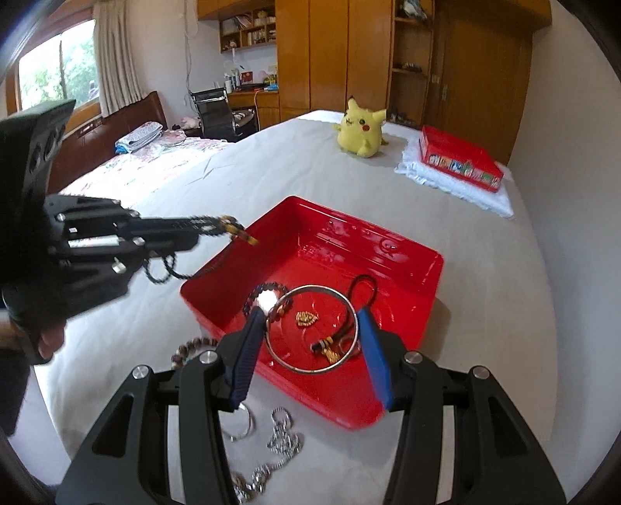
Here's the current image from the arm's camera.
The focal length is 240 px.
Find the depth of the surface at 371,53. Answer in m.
1.378 m
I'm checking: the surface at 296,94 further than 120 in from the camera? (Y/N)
N
